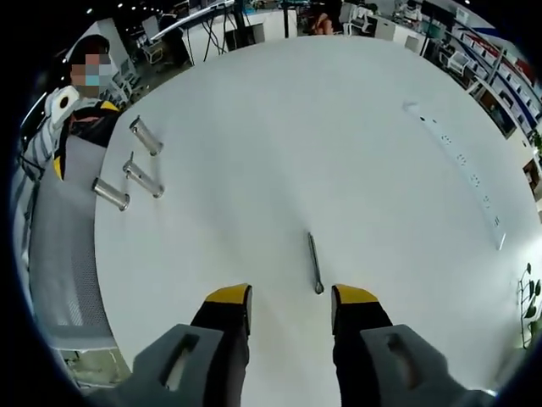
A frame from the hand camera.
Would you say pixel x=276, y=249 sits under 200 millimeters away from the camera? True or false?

true

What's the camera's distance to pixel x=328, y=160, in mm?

around 182 millimeters

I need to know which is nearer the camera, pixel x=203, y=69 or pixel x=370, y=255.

pixel x=370, y=255

